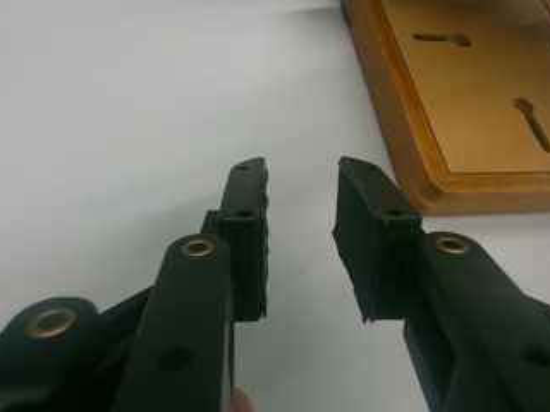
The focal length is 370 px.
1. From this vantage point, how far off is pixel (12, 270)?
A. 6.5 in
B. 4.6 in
B
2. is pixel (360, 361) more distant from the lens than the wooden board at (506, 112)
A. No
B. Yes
A
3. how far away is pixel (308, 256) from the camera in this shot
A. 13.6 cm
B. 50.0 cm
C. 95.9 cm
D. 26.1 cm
A
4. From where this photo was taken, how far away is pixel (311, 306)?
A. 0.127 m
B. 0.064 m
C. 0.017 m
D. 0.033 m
A
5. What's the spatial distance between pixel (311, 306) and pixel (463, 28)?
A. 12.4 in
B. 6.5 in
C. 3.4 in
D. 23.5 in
B
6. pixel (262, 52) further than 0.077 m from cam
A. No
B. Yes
B
